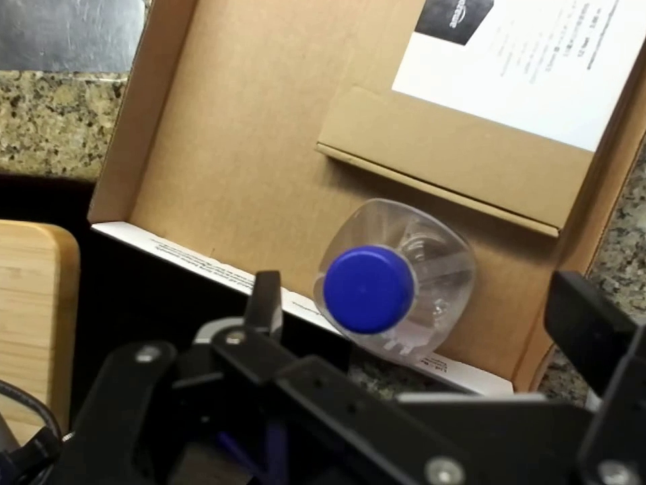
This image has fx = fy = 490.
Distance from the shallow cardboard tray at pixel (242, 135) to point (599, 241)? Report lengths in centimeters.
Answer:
25.1
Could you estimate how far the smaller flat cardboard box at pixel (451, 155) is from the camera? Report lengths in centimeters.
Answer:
30.6
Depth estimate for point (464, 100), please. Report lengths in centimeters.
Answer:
30.4
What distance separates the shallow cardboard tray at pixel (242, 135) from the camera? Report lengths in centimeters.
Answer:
37.5
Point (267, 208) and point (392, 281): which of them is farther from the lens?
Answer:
point (267, 208)
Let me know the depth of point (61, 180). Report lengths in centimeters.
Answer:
43.4
